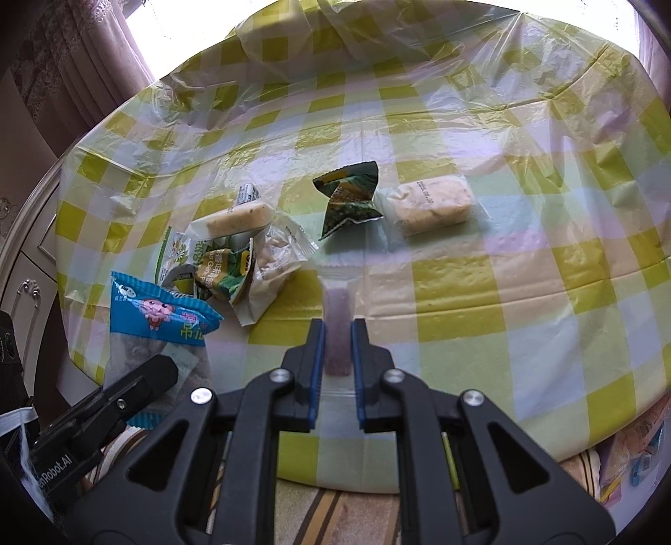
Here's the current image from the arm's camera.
| depth reading for the surface at x=438, y=117 | 26 cm |
| the surface at x=407, y=379 vs the surface at x=438, y=182 closest | the surface at x=407, y=379 |
| sensor-to-surface at x=392, y=387 distance | 7 cm |
